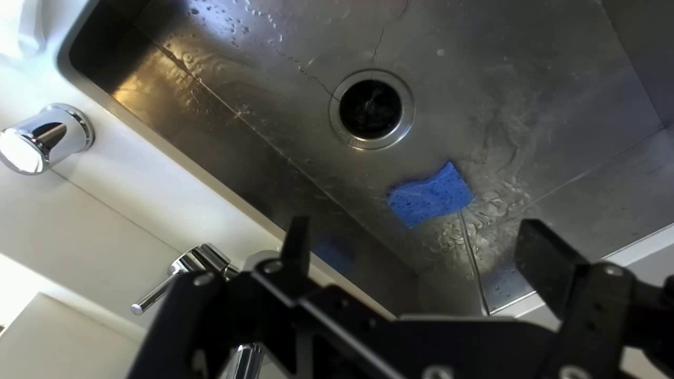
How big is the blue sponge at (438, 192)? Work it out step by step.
Physical size ≈ 11.5 cm
Edge pixels: (395, 213), (464, 181)
Size in the image = √((464 − 395)² + (213 − 181)²) = 76 px
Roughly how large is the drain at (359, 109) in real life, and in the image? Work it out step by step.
Physical size ≈ 11.4 cm
Edge pixels: (329, 109), (413, 109)
Size in the image = 413 − 329 = 84 px
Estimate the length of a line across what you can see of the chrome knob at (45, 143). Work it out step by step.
Physical size ≈ 4.2 cm
Edge pixels: (32, 117), (56, 164)
Size in the image = √((56 − 32)² + (164 − 117)²) = 53 px
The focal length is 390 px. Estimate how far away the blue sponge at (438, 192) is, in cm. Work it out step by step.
Depth = focal length × physical size ÷ size in the image = 390 × 11.5 ÷ 76 = 59.0 cm
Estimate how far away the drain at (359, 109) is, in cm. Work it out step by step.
Depth = focal length × physical size ÷ size in the image = 390 × 11.4 ÷ 84 = 52.9 cm
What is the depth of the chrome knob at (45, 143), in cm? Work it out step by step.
Depth = focal length × physical size ÷ size in the image = 390 × 4.2 ÷ 53 = 30.9 cm
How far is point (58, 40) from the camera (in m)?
0.316
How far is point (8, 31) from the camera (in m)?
0.278
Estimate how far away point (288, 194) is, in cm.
53.4
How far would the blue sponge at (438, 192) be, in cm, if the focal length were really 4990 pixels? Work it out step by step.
Depth = focal length × physical size ÷ size in the image = 4990 × 11.5 ÷ 76 = 755.1 cm
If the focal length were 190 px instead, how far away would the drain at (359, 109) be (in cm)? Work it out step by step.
Depth = focal length × physical size ÷ size in the image = 190 × 11.4 ÷ 84 = 25.8 cm
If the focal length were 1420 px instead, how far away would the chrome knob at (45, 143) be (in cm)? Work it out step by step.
Depth = focal length × physical size ÷ size in the image = 1420 × 4.2 ÷ 53 = 112.5 cm
